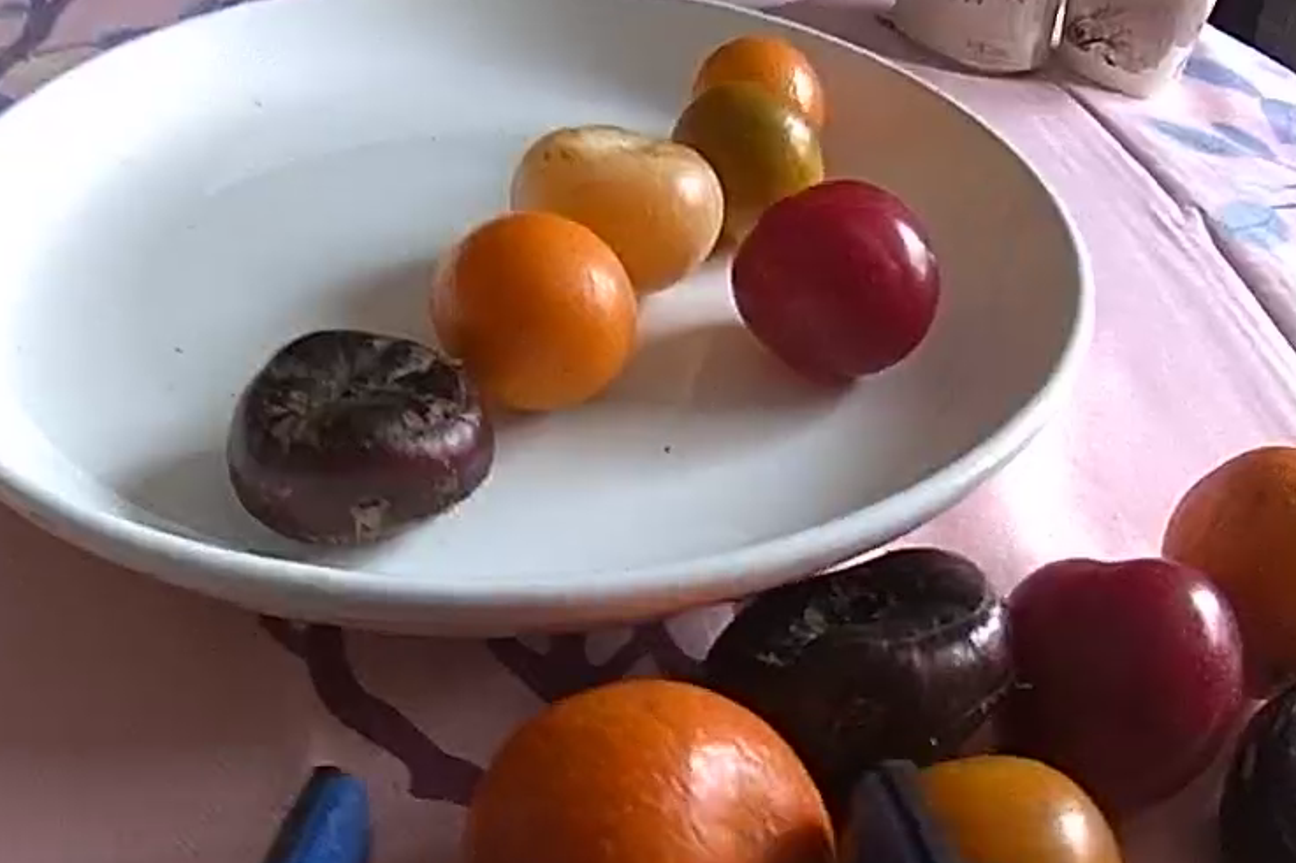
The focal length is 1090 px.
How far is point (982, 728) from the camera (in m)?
0.140
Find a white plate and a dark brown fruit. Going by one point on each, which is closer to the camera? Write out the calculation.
White plate: pixel (60, 282), depth: about 21.7 cm
Dark brown fruit: pixel (359, 457), depth: about 15.7 cm
Compare the depths: 15.7 < 21.7
Closer: dark brown fruit
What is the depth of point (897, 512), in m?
0.145
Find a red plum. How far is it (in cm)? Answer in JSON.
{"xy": [832, 282], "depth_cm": 19.8}
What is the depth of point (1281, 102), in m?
0.379
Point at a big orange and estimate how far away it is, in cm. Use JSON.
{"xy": [648, 860], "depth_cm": 10.7}
